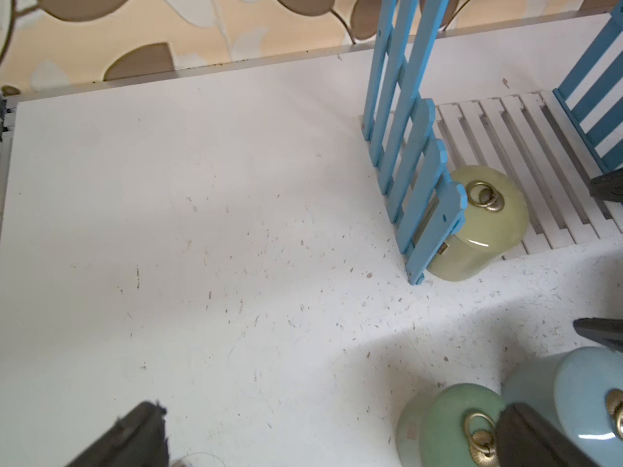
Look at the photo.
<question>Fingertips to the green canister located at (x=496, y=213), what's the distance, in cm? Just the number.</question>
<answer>24.0</answer>
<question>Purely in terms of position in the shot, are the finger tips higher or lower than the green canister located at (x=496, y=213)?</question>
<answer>lower</answer>
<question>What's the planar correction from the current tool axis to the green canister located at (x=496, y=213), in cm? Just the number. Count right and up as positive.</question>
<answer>13.4, -3.4</answer>
